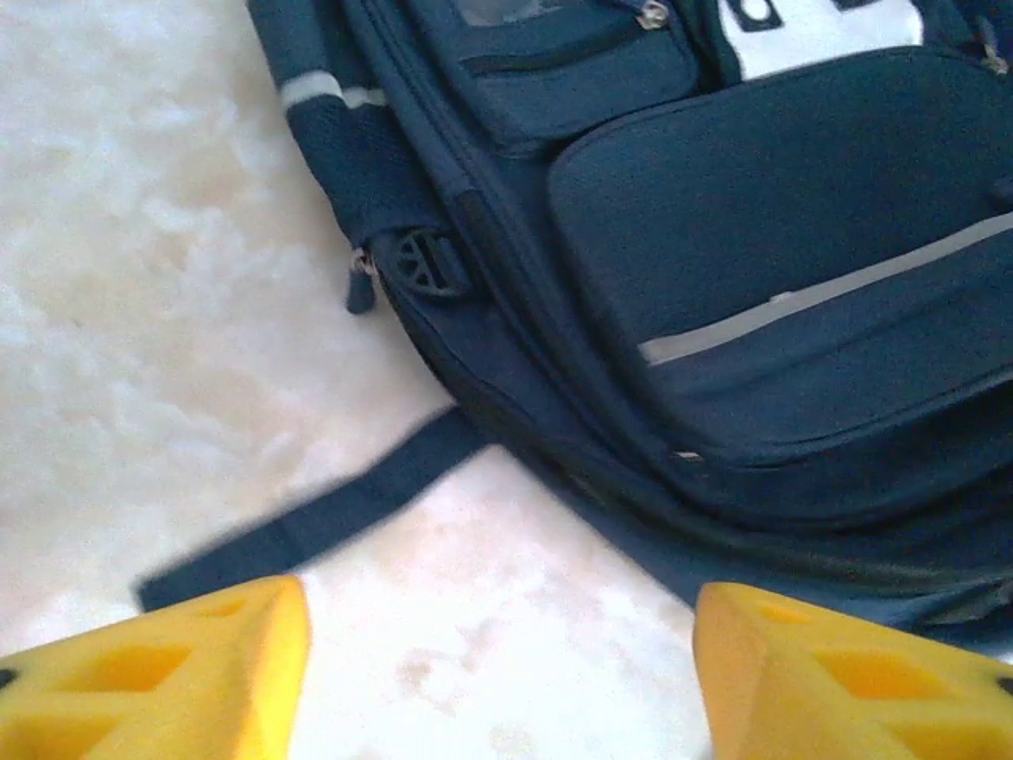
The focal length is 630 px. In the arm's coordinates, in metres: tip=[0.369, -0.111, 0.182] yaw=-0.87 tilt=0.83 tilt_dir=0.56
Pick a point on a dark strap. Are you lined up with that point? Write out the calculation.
Dark strap: at (318, 513)
Where the gripper would land, going straight down: (434, 619)
Gap right in the image ≈ -0.050 m
Gap up in the image ≈ 0.041 m
Image right, in the arm's axes = (cos(yaw), sin(yaw)) = (cos(-0.87), sin(-0.87)) = (0.645, -0.764)
Image up, in the arm's axes = (-sin(yaw), cos(yaw)) = (0.764, 0.645)
Move = gap right × image right + gap up × image up = -0.050 × (0.645, -0.764) + 0.041 × (0.764, 0.645) = (-0.001, 0.065) m
New position = tip + move = (0.369, -0.111) + (-0.001, 0.065) = (0.368, -0.046) m
Length of the move = √((-0.001)² + 0.065²) = 0.065 m
Lined up (within 0.02 m)? 0.065 ≥ 0.02, so no
